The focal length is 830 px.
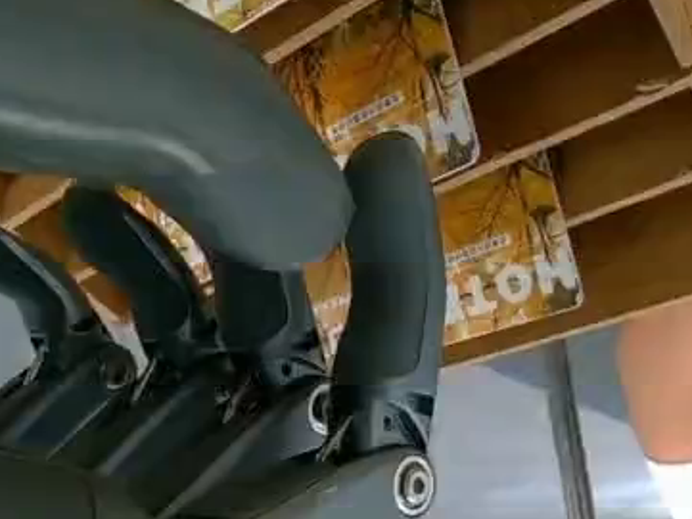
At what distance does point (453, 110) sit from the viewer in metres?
0.195

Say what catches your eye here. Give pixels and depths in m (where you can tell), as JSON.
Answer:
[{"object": "cards", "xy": [512, 248], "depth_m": 0.221}, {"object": "box", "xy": [656, 188]}]

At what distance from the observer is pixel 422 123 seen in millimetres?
199

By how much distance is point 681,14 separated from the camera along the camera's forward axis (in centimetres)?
18.3

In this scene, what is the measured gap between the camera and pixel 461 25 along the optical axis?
0.665ft

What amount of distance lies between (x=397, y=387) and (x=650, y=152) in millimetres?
110

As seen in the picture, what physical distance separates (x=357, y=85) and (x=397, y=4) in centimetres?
2.1

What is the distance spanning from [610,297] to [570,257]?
0.89 inches

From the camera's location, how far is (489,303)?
0.223m

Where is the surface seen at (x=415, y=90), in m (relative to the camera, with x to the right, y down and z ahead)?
(0.016, -0.040, 0.201)

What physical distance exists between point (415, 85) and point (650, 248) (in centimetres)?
7.9

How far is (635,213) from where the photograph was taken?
229 mm

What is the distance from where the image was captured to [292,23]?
0.193m

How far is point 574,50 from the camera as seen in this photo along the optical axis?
0.673 ft

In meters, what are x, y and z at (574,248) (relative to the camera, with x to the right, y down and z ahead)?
(0.064, -0.003, 0.236)
